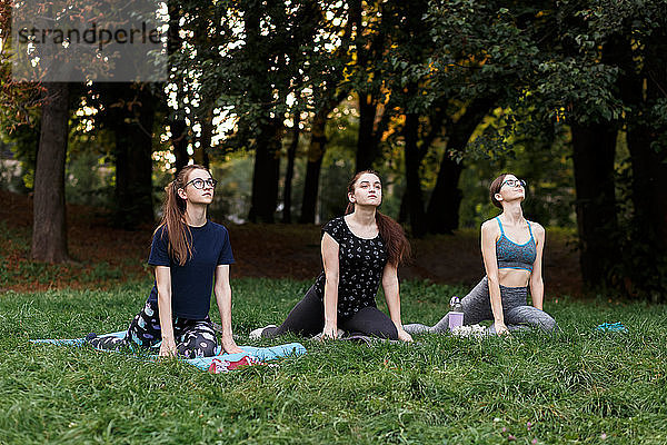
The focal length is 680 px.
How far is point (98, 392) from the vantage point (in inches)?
177

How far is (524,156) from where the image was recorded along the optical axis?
1145 inches

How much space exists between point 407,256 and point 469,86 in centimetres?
473

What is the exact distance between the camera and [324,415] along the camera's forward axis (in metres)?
4.36

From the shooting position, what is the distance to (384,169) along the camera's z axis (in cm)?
3409

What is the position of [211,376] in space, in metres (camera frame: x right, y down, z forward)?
(-0.90, 1.14, 4.99)

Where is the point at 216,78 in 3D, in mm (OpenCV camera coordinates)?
(-2076, -2548, 11984)

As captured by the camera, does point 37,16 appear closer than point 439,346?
No

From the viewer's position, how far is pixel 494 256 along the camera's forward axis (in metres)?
6.84

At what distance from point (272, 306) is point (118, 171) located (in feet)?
34.6

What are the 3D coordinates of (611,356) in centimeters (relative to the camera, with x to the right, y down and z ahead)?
(228, 109, 553)

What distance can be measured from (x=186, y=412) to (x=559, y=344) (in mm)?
3406

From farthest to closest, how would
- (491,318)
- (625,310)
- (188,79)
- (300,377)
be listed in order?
(188,79)
(625,310)
(491,318)
(300,377)

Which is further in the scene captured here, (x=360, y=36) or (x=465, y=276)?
(x=465, y=276)

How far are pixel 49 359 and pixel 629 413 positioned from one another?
429 centimetres

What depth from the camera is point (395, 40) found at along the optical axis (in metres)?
13.4

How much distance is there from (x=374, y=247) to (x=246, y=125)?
657cm

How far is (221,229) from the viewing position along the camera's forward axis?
622 cm

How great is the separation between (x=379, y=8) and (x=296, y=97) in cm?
296

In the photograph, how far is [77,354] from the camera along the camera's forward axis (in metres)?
5.52

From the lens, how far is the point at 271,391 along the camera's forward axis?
4.66 metres

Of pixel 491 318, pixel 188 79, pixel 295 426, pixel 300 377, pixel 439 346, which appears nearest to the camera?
pixel 295 426

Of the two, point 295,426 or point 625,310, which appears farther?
point 625,310
